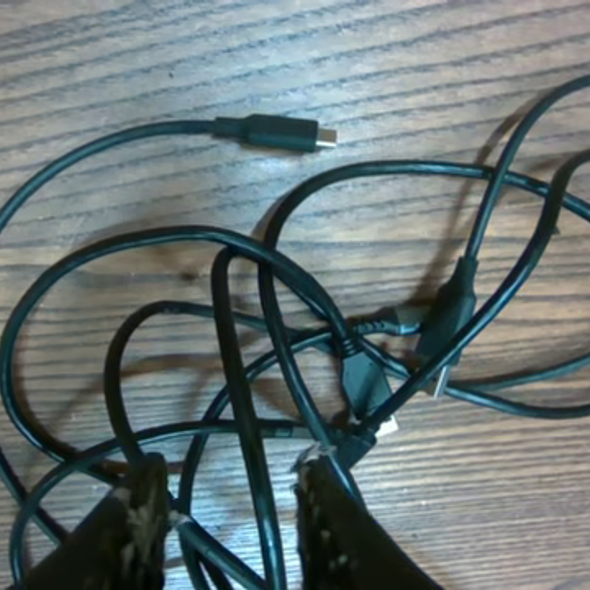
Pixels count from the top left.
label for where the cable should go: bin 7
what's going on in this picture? several dark cables with plugs on their ends lie tangled on a wood-grain surface, with the dark tips of a gripper at the bottom edge.
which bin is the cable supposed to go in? the cable should go in bin 7.
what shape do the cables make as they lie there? loose, tangled loops and curves
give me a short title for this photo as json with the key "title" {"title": "tangled black cables on a wooden surface"}
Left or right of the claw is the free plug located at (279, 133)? Right
